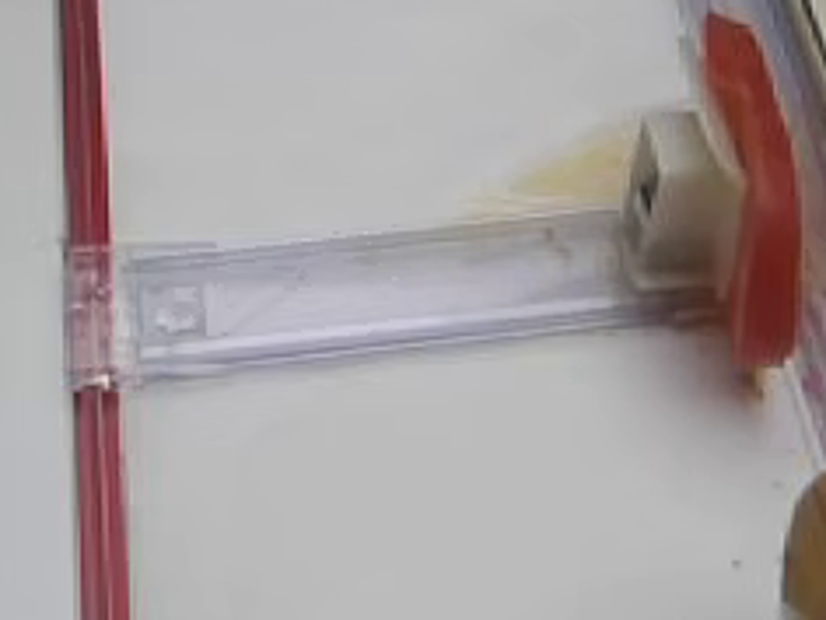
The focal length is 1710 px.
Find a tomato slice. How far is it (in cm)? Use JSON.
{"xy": [764, 278], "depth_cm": 35.1}
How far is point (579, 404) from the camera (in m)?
0.378
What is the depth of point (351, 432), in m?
0.375
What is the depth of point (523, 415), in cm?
37.7
